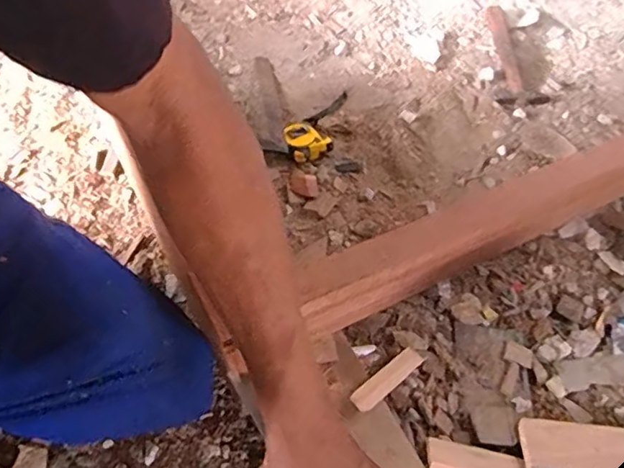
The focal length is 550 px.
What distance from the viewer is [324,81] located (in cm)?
101.1

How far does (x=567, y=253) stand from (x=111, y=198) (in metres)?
0.666

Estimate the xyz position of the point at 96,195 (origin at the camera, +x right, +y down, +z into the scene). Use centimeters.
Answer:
(-32.4, -5.8, 82.2)

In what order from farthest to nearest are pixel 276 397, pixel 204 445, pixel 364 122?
pixel 364 122
pixel 204 445
pixel 276 397

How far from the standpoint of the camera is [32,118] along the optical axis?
2.986 ft

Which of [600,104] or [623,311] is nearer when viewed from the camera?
[623,311]

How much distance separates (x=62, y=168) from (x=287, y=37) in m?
0.495

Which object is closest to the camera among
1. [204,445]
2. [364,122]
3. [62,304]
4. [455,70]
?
[62,304]

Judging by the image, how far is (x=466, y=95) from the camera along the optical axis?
1.012 m

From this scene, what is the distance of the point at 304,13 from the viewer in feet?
3.669

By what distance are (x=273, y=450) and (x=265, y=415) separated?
2.2 cm

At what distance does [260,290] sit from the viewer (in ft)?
1.138

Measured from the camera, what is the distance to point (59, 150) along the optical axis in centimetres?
87.4

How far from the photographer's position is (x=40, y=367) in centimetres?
48.6

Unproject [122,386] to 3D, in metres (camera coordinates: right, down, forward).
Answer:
(-0.183, 0.147, 0.528)

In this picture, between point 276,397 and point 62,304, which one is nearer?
point 276,397

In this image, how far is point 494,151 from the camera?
0.924m

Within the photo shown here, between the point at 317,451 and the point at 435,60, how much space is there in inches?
34.60

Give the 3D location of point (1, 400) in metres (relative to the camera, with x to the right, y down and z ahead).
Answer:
(-0.268, 0.144, 0.469)

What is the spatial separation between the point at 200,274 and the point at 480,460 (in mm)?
396

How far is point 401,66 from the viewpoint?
41.15 inches

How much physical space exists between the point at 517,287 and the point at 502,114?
368 millimetres

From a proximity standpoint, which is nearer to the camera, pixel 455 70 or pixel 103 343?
pixel 103 343
